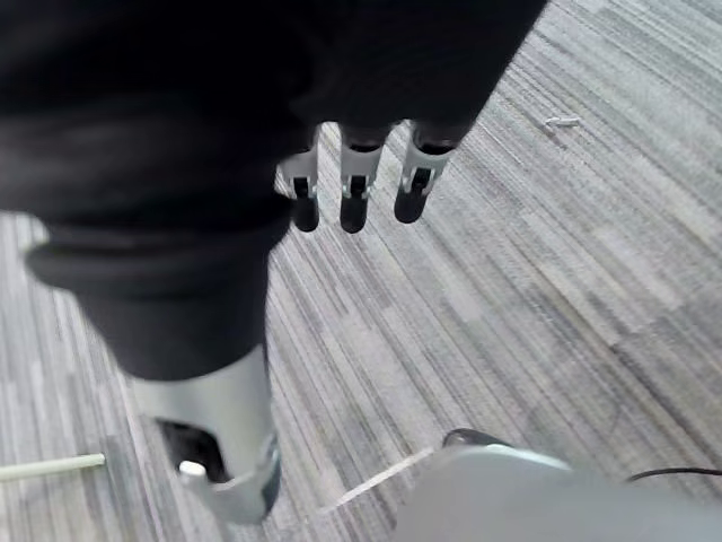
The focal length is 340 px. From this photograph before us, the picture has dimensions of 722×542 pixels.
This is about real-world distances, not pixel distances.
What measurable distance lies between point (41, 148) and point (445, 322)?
60.9 centimetres

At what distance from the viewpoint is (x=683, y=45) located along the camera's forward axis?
62.6cm

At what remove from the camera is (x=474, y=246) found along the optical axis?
63.5 cm

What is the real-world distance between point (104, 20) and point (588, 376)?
632mm

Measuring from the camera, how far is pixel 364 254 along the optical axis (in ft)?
2.312

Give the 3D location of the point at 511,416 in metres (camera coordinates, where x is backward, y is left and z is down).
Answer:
(-0.528, -0.248, 0.204)

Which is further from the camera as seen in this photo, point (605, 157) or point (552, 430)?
point (605, 157)

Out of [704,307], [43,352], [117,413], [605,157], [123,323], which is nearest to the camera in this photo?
[123,323]

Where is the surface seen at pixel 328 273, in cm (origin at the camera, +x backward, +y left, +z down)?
(-71.8, 4.6, -2.2)

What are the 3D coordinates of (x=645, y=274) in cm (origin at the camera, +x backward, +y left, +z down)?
(-53.0, -45.9, -1.4)

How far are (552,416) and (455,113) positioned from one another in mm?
581

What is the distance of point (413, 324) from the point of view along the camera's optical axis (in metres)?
0.625

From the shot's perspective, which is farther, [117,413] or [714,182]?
[117,413]

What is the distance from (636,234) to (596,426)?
1.024 feet

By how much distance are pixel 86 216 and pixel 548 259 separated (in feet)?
2.157

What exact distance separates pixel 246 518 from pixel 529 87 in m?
0.869

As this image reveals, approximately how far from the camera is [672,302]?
1.664 feet

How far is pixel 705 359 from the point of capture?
472mm

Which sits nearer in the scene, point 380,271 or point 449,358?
point 449,358

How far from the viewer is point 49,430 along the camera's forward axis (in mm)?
842

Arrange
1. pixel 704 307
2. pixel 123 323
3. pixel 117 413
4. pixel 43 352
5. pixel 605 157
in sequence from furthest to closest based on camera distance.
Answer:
pixel 43 352 > pixel 117 413 > pixel 605 157 > pixel 704 307 > pixel 123 323

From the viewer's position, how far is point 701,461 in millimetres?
438

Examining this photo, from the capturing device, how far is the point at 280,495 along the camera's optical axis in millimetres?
604
